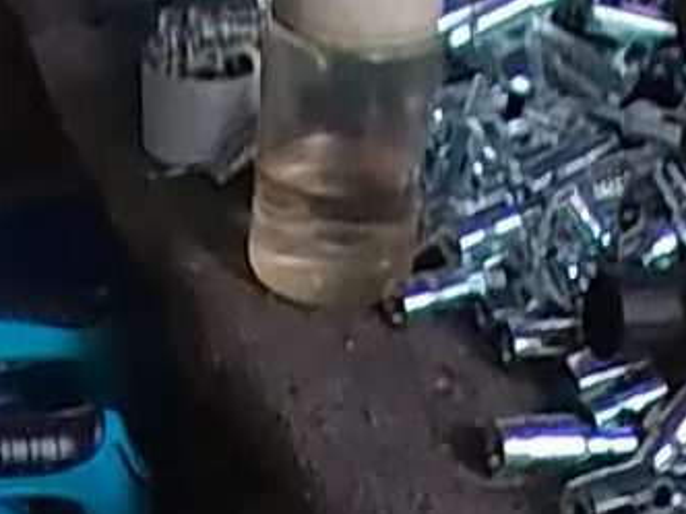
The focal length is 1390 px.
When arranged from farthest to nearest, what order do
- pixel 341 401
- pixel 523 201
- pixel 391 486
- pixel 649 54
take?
pixel 649 54 → pixel 523 201 → pixel 341 401 → pixel 391 486

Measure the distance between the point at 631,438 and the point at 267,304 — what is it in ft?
0.53

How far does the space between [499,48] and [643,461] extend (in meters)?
0.28

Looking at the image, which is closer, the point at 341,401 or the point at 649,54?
the point at 341,401

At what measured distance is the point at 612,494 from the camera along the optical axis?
46.0 centimetres

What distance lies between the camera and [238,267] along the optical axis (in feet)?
2.00

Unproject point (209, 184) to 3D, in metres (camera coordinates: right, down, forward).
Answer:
(-0.064, -0.034, 0.664)

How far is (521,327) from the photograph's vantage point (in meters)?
0.55

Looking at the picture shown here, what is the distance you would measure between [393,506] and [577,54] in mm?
322

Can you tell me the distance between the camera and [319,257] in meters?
0.60

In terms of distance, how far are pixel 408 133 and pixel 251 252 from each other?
9.5 cm

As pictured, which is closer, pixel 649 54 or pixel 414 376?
pixel 414 376

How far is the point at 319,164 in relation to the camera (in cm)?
57.9

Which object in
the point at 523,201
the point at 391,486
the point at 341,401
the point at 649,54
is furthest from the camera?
the point at 649,54

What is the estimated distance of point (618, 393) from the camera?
1.647ft

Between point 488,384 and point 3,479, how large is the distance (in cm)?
21.7

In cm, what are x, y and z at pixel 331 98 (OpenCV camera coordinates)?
(-0.5, -6.6, 58.1)

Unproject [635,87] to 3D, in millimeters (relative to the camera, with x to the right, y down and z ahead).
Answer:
(141, -81, 674)

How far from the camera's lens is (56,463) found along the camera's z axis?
601 millimetres

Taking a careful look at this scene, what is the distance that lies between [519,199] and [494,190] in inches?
0.69

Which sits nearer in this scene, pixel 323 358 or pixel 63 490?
pixel 323 358

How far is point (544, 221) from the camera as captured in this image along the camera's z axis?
22.46 inches

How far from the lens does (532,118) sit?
710 mm
